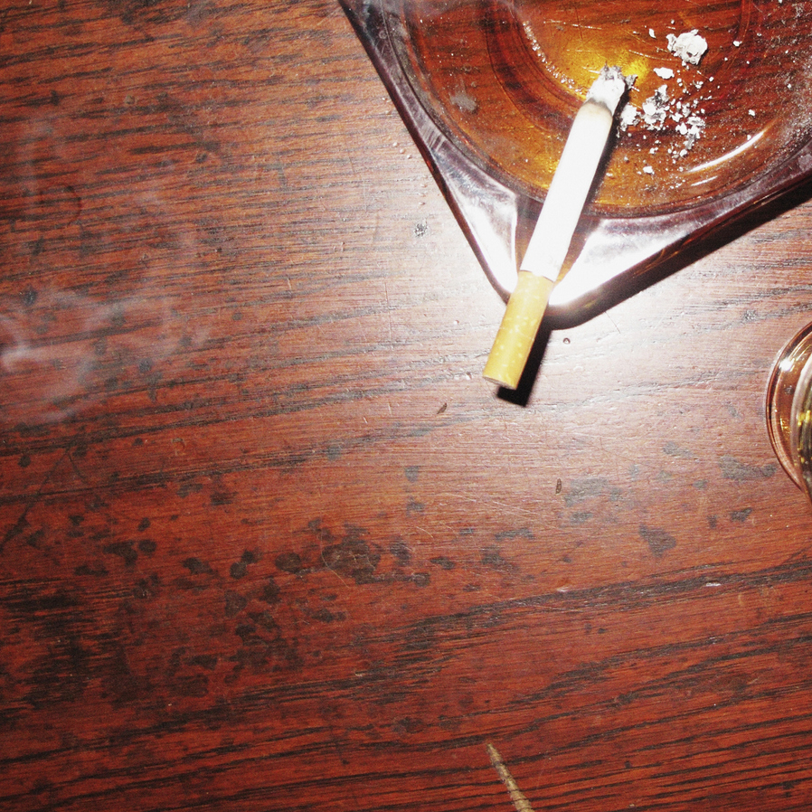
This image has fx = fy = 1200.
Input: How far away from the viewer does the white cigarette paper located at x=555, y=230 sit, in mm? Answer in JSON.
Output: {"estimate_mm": 236}
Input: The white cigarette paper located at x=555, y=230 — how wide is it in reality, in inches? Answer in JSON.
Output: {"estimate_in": 0.3}
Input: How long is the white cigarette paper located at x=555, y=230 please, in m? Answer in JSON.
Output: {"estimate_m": 0.065}
